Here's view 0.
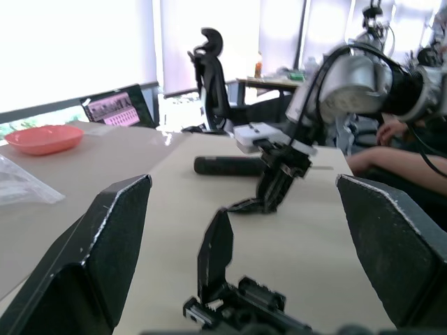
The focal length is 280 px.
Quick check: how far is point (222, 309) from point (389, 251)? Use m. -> 0.155 m
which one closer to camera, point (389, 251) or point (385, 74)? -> Point (389, 251)
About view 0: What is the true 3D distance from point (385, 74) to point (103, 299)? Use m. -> 0.361 m
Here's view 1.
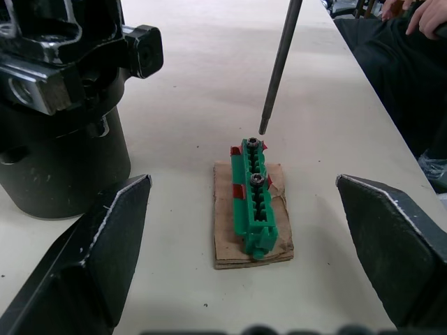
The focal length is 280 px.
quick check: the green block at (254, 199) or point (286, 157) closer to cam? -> The green block at (254, 199)
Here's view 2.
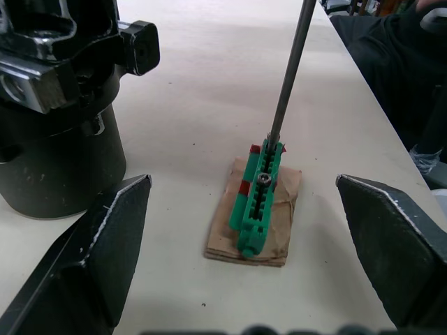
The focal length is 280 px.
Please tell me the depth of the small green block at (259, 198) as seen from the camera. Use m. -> 0.099 m
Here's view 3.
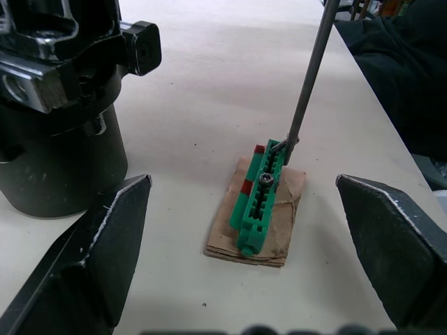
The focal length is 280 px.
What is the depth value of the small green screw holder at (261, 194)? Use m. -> 0.101 m
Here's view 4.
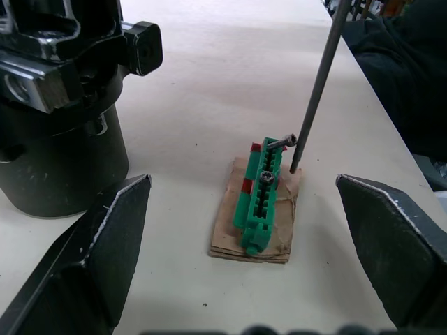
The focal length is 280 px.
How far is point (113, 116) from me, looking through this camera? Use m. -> 0.100 m
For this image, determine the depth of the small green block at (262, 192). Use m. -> 0.100 m
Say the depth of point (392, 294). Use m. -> 0.068 m
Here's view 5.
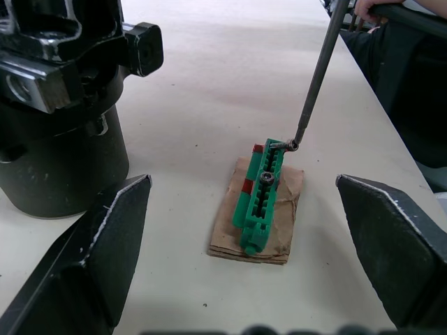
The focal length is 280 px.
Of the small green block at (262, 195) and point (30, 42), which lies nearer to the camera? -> Point (30, 42)
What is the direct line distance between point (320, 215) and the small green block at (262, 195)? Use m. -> 0.026 m
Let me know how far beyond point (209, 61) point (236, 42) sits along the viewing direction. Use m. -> 0.034 m
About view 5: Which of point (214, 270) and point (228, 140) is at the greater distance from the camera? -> Point (228, 140)
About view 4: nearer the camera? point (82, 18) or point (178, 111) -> Point (82, 18)
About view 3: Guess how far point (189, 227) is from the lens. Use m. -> 0.099 m
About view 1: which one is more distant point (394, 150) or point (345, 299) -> Point (394, 150)
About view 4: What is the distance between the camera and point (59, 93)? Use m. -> 0.062 m
